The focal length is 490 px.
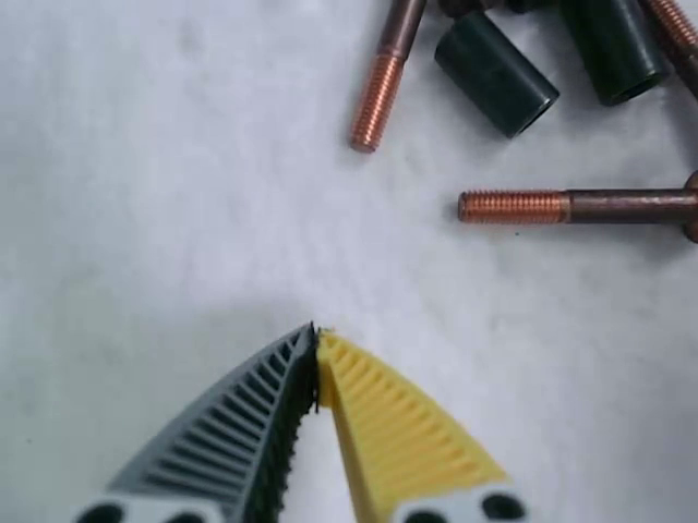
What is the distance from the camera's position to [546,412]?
0.442 ft

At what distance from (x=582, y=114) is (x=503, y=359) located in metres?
0.073

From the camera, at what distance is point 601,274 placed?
138 mm

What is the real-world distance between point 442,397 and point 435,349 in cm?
1.3

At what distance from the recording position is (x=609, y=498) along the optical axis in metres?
0.133

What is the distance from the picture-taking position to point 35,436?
0.442 feet

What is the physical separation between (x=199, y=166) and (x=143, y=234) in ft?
0.082

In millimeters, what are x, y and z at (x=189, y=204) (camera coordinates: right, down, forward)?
(-43, -15, 141)

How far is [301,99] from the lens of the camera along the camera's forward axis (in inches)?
5.65

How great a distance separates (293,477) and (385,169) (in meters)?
0.089

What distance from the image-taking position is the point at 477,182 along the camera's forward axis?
0.461 ft

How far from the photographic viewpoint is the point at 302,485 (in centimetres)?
13.3

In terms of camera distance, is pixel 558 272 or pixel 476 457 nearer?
pixel 476 457

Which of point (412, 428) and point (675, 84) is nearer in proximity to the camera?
point (412, 428)

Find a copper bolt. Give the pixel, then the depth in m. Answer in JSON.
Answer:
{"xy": [577, 206], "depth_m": 0.130}

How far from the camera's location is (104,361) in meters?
0.136

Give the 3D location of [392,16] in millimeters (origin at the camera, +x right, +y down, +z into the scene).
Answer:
(14, -67, 138)
